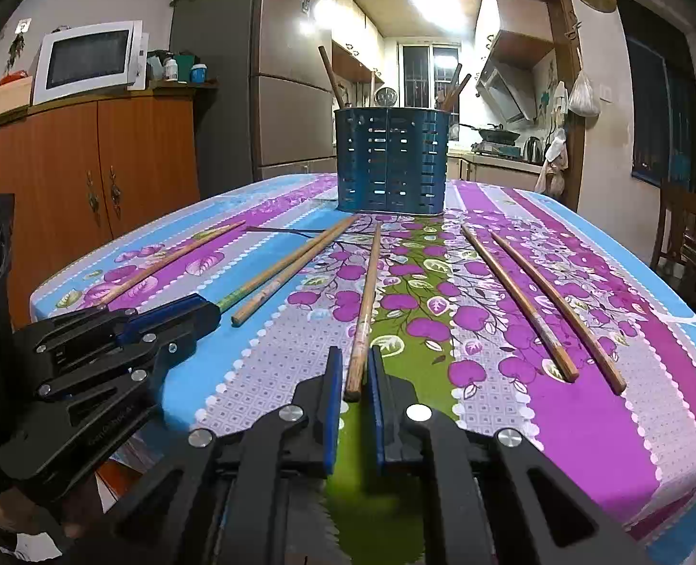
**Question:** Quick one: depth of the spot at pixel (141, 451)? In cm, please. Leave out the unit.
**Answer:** 8.7

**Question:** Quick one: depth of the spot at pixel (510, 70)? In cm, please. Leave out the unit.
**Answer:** 158.5

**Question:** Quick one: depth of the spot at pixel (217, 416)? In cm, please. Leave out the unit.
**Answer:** 10.4

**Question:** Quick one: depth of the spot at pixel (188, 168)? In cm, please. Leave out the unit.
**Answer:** 91.5

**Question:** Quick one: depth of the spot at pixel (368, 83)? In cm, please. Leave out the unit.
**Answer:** 297.2

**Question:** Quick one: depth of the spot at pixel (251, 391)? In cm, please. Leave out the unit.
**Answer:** 11.8

